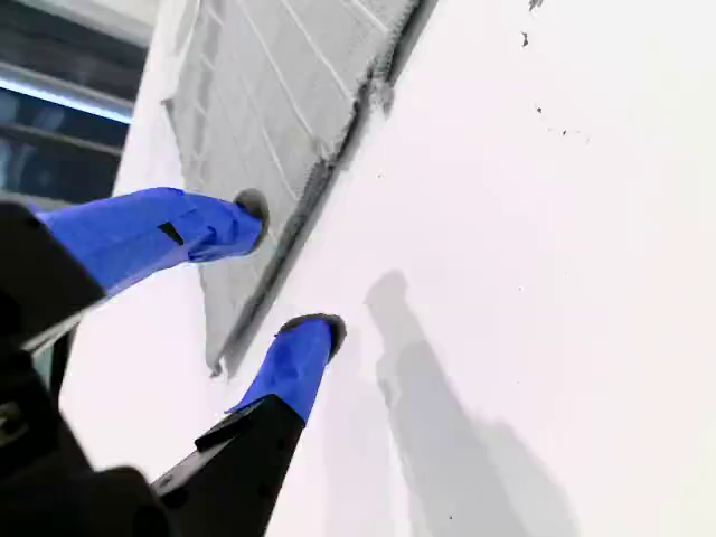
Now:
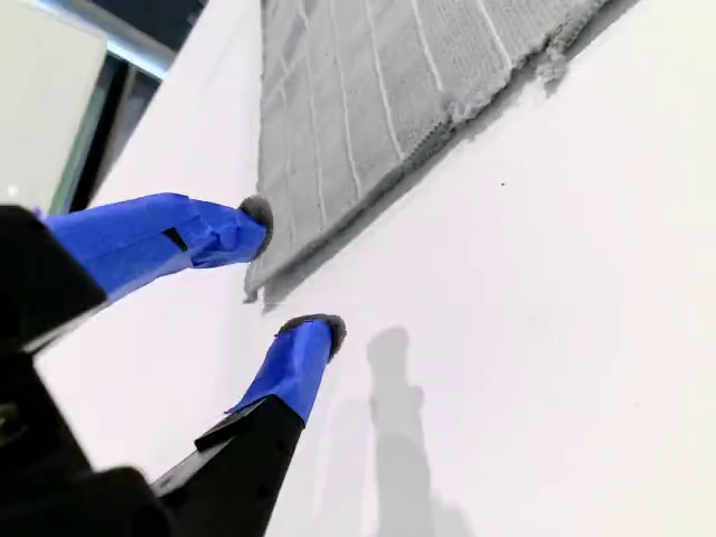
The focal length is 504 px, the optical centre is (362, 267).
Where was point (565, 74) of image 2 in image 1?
[393, 96]
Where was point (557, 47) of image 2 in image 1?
[379, 77]
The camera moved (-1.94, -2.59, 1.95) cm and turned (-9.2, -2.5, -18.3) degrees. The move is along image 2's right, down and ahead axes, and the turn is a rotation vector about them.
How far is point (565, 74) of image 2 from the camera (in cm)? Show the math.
Same point in image 1: (393, 96)
Lens distortion: small
With the camera's turn undone = (393, 96) rotated by (9.2, 2.5, 18.3) degrees = (487, 24)
Parallax in x = 487 − 565 = -78 px
Pixels from centre = 487 − 362 = 125 px
Depth = (focal length × move right − pixels from centre × move ahead) / parallax = (504 × (-1.94) − 125 × 1.95) / (-78) = (-977.76 − 243.75) / (-78) = -1221.51 / (-78) = 15.7 cm
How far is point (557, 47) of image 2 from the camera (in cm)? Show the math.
Same point in image 1: (379, 77)
Lens distortion: small
With the camera's turn undone = (379, 77) rotated by (9.2, 2.5, 18.3) degrees = (480, -2)
Parallax in x = 480 − 557 = -77 px
Pixels from centre = 480 − 362 = 118 px
Depth = (focal length × move right − pixels from centre × move ahead) / parallax = (504 × (-1.94) − 118 × 1.95) / (-77) = (-977.76 − 230.1) / (-77) = -1207.86 / (-77) = 15.7 cm
